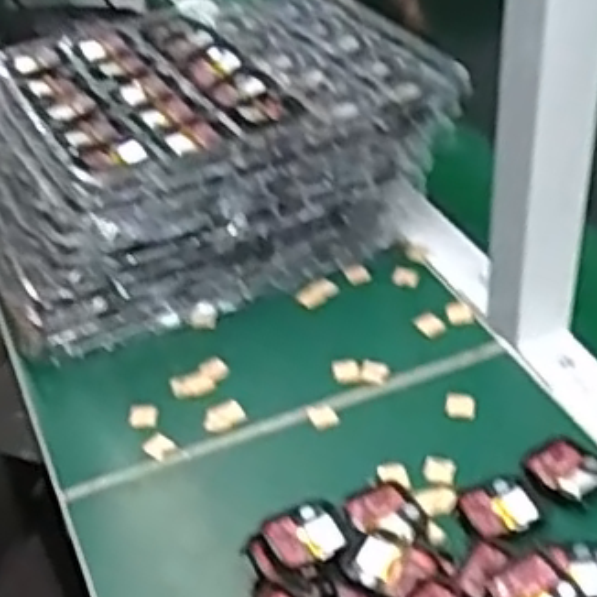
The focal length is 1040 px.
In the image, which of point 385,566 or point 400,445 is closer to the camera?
point 385,566

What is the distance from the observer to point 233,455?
0.633m

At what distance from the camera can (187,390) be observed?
67.2 cm

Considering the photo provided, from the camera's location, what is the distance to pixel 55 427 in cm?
68.0

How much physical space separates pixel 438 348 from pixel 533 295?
0.259 feet

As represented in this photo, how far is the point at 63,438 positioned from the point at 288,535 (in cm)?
20.7

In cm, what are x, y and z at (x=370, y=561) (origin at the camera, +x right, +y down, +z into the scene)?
(3.6, 13.2, 51.7)

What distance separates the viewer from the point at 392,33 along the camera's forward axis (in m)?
0.814

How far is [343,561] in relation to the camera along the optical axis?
1.689ft

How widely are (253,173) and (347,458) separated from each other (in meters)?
0.200

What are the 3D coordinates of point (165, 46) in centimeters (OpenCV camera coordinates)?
(-10.3, -19.5, 81.9)

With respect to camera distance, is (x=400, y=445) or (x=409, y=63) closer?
(x=400, y=445)

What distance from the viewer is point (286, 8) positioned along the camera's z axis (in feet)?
2.869

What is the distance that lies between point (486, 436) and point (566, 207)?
145 mm

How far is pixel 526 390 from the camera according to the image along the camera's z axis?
648 millimetres

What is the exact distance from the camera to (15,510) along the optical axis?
37.40 inches

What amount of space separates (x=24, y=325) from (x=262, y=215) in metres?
0.179

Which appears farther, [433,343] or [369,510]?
[433,343]

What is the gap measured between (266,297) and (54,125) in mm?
190

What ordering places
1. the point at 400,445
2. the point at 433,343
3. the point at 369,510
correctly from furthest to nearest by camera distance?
1. the point at 433,343
2. the point at 400,445
3. the point at 369,510

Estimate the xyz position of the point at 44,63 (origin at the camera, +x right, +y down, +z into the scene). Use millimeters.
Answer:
(-199, -184, 822)

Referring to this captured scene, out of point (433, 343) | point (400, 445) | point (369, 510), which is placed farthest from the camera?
point (433, 343)

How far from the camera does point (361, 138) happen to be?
2.404 feet
